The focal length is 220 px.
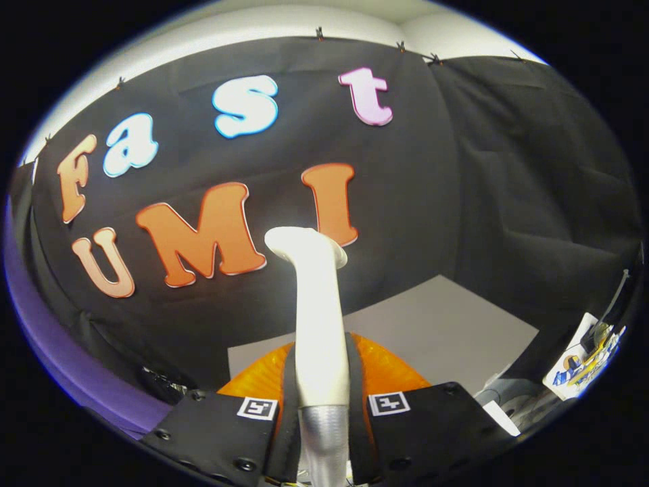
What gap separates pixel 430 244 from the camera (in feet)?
3.016

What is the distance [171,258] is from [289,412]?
0.688 meters

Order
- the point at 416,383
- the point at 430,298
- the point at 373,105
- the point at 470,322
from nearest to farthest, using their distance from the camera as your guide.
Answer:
the point at 416,383, the point at 470,322, the point at 430,298, the point at 373,105

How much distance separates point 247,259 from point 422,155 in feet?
2.602

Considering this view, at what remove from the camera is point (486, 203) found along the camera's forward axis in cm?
83.2

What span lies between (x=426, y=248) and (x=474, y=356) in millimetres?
692

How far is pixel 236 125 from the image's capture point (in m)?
0.520

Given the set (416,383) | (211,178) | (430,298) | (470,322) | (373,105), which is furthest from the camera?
(373,105)

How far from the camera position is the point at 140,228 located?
50.3 cm

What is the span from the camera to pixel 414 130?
0.723 meters

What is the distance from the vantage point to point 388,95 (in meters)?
0.642

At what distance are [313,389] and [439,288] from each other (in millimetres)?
531

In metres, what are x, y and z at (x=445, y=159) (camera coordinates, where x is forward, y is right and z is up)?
(0.818, 0.540, 0.438)

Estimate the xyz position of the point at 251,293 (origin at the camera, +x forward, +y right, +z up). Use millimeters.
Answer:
(699, -245, -192)

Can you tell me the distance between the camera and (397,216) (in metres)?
0.810

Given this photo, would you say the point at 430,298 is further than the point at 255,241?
No

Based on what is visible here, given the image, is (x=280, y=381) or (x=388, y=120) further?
(x=388, y=120)

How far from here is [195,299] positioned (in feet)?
2.074

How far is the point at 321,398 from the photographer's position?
0.254 feet

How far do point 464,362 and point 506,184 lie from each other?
90.8 cm

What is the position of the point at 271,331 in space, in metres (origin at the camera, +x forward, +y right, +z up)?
(0.770, -0.204, -0.383)

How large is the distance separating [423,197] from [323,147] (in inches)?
18.50
